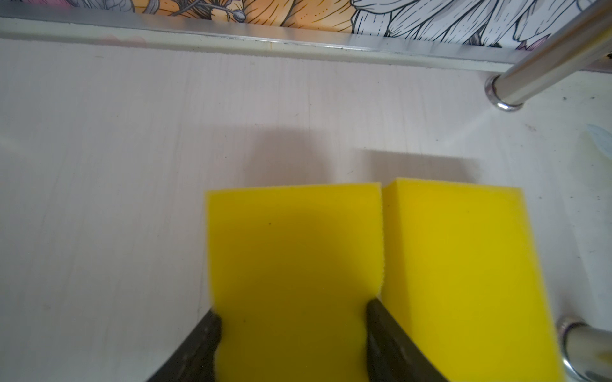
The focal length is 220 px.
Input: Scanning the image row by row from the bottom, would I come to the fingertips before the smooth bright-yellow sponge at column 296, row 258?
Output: yes
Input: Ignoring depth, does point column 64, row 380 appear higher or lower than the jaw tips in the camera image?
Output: lower
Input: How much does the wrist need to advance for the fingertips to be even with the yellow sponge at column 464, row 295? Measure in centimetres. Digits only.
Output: 0.6
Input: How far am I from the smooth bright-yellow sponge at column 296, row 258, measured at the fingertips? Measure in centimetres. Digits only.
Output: 3.1
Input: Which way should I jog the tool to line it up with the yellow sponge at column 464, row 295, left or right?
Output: right
